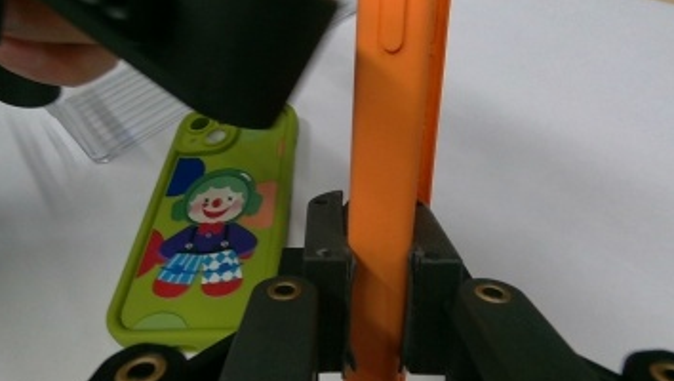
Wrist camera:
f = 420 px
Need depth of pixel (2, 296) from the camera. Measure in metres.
0.207 m
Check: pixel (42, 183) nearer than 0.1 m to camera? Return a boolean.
false
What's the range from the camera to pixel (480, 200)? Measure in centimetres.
20.8 cm
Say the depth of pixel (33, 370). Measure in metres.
0.180 m
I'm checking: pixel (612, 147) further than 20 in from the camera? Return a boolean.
false
